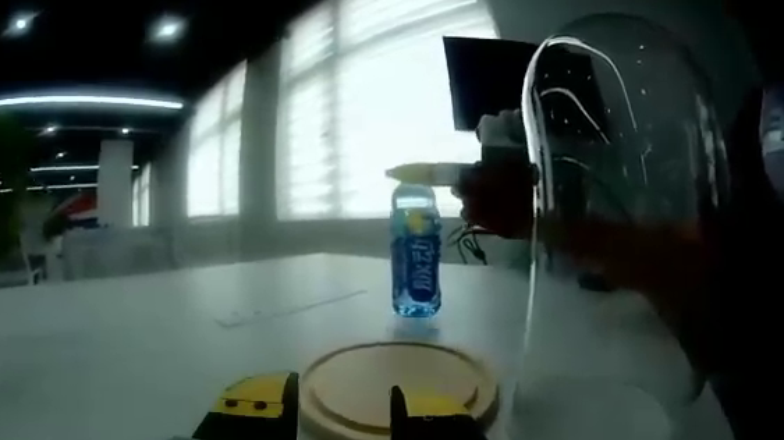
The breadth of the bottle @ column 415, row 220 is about 6.5 centimetres.
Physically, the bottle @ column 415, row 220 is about 17.9 centimetres in length.
